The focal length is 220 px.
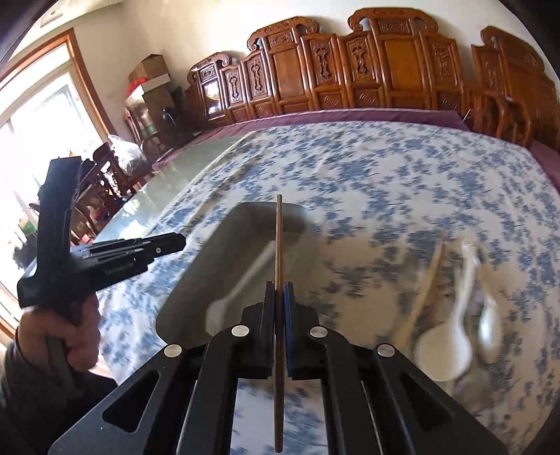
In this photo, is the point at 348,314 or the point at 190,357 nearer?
the point at 190,357

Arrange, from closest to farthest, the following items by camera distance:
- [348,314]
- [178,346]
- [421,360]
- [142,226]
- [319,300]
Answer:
[178,346]
[421,360]
[348,314]
[319,300]
[142,226]

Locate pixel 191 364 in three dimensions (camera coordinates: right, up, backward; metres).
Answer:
(-0.033, -0.049, -0.067)

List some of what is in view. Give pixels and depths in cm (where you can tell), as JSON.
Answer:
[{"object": "tray", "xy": [182, 298], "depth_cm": 23.2}, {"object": "fork", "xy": [245, 277], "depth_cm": 27.0}, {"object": "dark wooden chopstick", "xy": [279, 238]}]

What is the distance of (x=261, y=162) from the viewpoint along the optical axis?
0.51 metres

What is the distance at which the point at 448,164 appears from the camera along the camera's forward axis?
31.0 cm

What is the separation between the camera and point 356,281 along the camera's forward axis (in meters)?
0.23

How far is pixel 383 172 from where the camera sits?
34.6 cm

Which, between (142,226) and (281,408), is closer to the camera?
(281,408)

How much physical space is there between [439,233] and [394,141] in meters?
0.29

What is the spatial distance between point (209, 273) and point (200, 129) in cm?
188.0

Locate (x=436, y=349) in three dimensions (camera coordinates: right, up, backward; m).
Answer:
(0.149, -0.107, -0.142)

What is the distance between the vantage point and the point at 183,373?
60 millimetres

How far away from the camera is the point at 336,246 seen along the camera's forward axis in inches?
10.53

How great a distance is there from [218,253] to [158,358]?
22.6cm

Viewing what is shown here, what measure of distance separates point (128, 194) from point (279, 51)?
4.577ft

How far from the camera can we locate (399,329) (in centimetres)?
17.2

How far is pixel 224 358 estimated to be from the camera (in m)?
0.06
